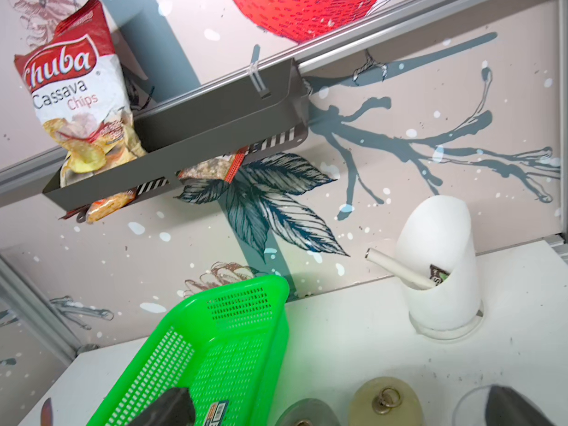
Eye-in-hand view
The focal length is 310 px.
Q: Answer this for the image: the point at 482,395 closer to the camera than the point at 92,337? Reply YES or NO.
A: YES
Q: Answer this for the image: the point at 428,128 closer to the camera than the point at 221,173? Reply YES or NO.
A: NO
Q: At what distance from the camera does the point at 460,50 appear? Reply in plain English.
A: Looking through the camera, the point at 460,50 is about 18.5 inches away.
Q: The point at 379,5 and the point at 404,283: distance? Reply in plain English.
A: From the point at 379,5 to the point at 404,283 it is 15.6 inches.
Q: Distance from the point at 460,50 to the point at 92,337? Reply in plain English.
A: Between the point at 92,337 and the point at 460,50, the distance is 41.5 inches.
Q: Range to the point at 404,283? Reply in plain English.
A: The camera is separated from the point at 404,283 by 16.8 inches.
